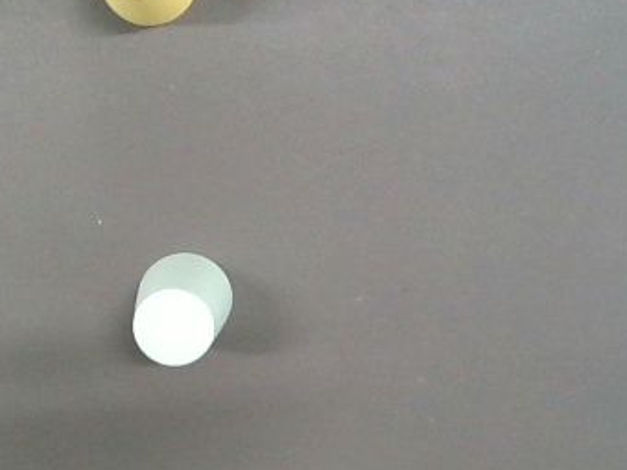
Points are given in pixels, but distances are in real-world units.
- Can you estimate how far the spot at (x=69, y=305) is from the spot at (x=428, y=286)? A rough figure will do. Answer in a sentence.
- The distance separating the spot at (x=428, y=286) and the spot at (x=69, y=305) is roughly 29cm.
- Could you estimate how far the spot at (x=441, y=45) is from the camera? A rough figure will do. Answer in a sentence.
- Seen from the camera, the spot at (x=441, y=45) lies at a depth of 55cm.
- Using depth, how far is the spot at (x=441, y=45) from the spot at (x=567, y=317)? A rough figure will do. Answer in a sentence.
- The spot at (x=441, y=45) and the spot at (x=567, y=317) are 24cm apart.
- distance the spot at (x=128, y=198) and the spot at (x=259, y=282)
A rough figure will do. Answer in a sentence.
- The distance separating the spot at (x=128, y=198) and the spot at (x=259, y=282) is roughly 12cm.
- The spot at (x=69, y=305) closer than 130cm to the lens?
- Yes
- Estimate the camera's range to the spot at (x=128, y=198). A rough figure will do. Answer in a sentence.
- The picture puts the spot at (x=128, y=198) at a depth of 55cm.
- Depth estimate for the spot at (x=567, y=317), please. A rough figure will do. Answer in a sentence.
- The spot at (x=567, y=317) lies at roughly 60cm from the camera.
- Is the camera more than 30cm away from the spot at (x=312, y=376)?
- Yes
